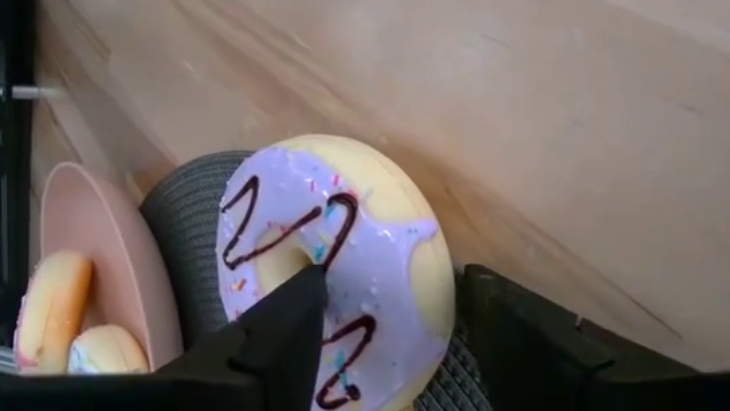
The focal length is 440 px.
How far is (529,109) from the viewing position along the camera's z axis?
10.4 cm

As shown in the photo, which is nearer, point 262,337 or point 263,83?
point 262,337

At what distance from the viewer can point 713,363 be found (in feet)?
0.284

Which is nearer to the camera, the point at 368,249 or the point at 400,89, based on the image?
the point at 368,249

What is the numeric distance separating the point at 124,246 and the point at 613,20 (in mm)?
213

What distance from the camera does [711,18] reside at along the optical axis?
0.081 metres

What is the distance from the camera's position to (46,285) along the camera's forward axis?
0.269 m

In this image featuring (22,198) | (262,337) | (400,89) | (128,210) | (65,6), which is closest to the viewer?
(262,337)

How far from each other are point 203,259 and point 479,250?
0.474ft

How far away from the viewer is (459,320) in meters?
0.117

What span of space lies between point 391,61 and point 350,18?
0.071ft

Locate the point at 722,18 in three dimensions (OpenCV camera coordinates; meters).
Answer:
(0.065, -0.034, 0.080)

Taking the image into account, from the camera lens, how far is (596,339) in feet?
0.220

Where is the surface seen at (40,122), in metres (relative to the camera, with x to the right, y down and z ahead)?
(-0.302, -0.077, 0.395)

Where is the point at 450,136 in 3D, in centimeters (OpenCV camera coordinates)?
(2.3, -1.9, 11.8)

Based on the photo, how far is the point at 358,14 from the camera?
0.134 m

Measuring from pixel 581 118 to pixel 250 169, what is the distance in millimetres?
84

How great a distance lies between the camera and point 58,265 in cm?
27.6

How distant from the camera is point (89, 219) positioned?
264 mm

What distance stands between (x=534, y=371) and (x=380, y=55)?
0.096m

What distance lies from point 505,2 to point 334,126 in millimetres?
64

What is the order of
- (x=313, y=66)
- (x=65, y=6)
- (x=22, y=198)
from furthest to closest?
(x=22, y=198), (x=65, y=6), (x=313, y=66)
